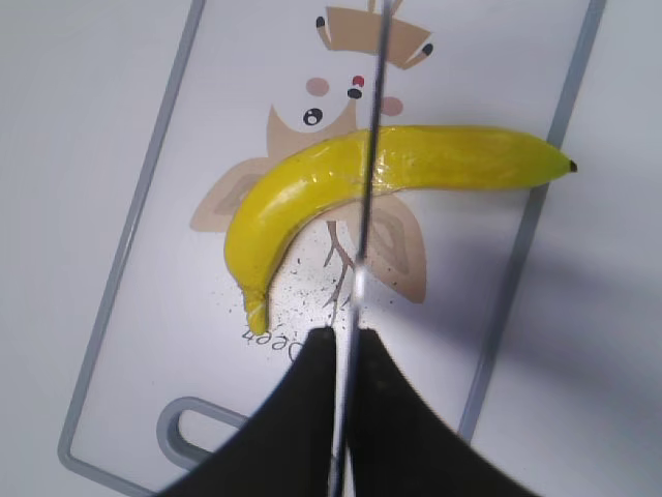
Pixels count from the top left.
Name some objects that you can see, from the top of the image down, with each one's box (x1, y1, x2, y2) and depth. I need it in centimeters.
1. white cutting board: [71, 0, 589, 491], 29.7 cm
2. yellow banana: [224, 126, 576, 334], 25.1 cm

